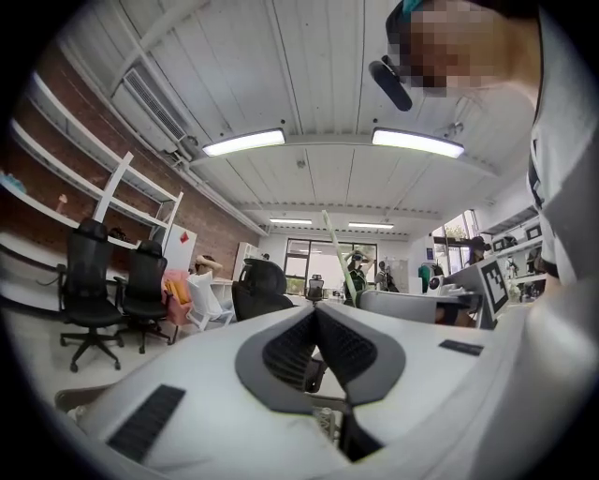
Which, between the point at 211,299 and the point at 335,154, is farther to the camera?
the point at 335,154

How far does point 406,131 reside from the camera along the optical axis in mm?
1024

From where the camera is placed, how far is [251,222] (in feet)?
11.668

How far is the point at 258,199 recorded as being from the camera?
328.4 cm

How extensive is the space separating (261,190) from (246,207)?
2.541 ft

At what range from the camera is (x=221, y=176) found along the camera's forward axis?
2461 millimetres

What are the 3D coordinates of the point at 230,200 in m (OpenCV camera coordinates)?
(-1.968, -0.971, 3.375)

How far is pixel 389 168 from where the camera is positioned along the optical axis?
74.40 inches

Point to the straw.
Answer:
(343, 266)

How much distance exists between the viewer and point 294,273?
4.121m

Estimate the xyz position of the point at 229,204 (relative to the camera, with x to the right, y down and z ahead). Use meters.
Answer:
(-1.670, -0.711, 2.836)

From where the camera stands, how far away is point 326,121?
135.4 centimetres

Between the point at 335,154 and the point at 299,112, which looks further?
the point at 335,154

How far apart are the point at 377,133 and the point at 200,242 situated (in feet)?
10.913

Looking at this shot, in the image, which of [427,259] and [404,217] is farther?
[427,259]

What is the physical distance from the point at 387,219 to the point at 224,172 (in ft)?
12.930

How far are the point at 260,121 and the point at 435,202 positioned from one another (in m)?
3.572

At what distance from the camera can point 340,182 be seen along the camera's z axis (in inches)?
94.82
